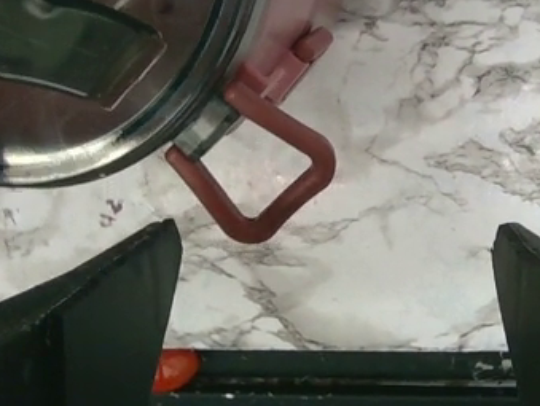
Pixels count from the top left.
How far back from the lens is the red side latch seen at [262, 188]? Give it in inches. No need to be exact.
14 inches
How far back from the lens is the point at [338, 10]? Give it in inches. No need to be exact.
12 inches
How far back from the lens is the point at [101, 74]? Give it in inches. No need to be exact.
6 inches
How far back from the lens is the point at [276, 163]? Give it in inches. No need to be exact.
14 inches
